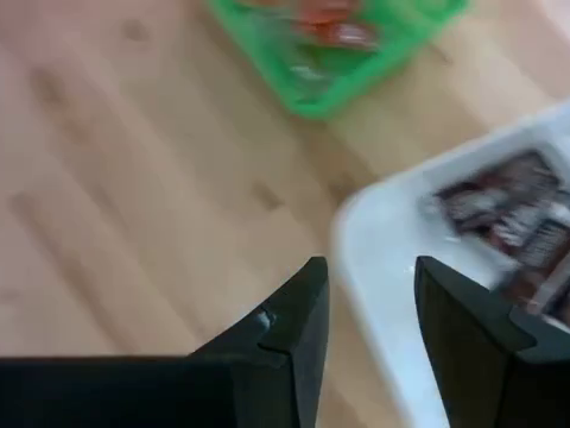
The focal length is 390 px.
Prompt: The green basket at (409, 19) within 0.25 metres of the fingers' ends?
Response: yes

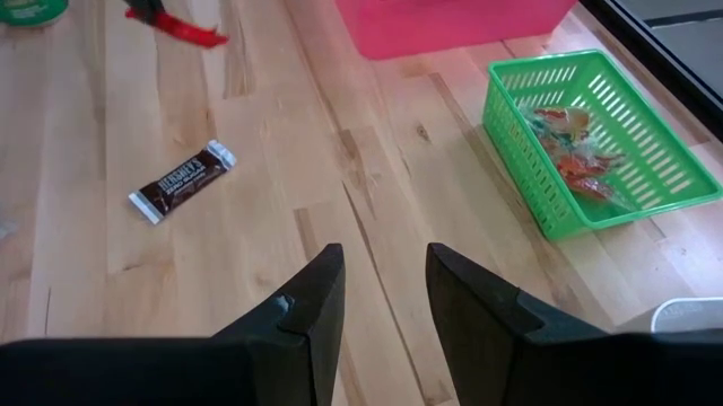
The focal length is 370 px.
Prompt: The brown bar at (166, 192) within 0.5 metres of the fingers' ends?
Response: yes

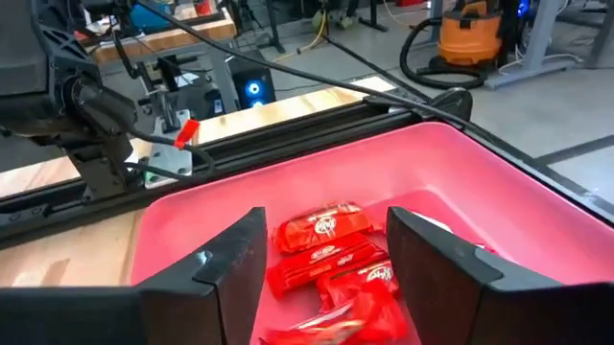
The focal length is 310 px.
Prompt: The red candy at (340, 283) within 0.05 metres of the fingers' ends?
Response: no

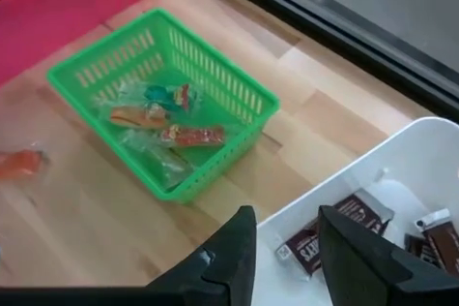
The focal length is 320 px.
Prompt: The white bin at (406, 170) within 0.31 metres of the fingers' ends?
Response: yes

